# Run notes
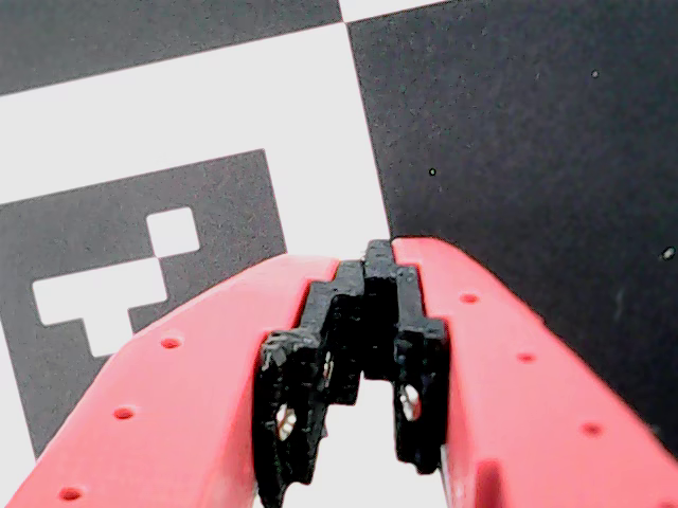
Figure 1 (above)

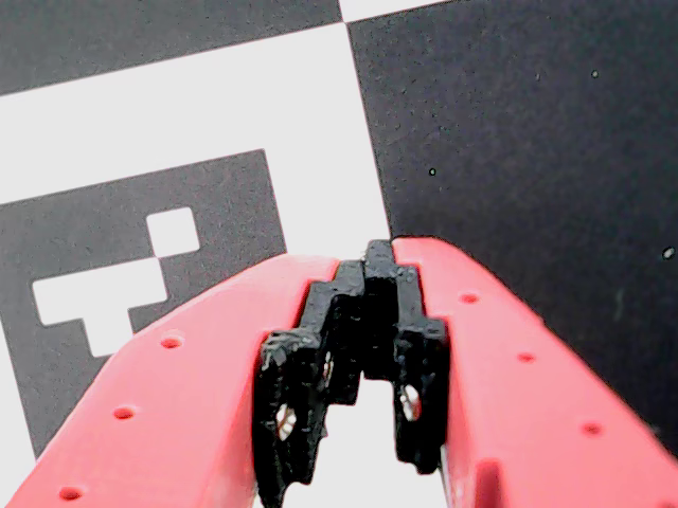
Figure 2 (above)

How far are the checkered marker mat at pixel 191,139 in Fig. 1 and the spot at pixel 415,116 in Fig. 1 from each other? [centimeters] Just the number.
4
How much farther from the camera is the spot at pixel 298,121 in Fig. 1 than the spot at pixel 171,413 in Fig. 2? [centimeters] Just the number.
6
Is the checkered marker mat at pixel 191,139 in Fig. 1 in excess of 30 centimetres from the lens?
Nope.
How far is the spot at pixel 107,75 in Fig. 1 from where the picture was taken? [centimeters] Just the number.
13
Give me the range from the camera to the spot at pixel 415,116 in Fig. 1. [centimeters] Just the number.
13
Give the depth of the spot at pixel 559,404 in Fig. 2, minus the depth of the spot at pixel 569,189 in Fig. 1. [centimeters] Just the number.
-6
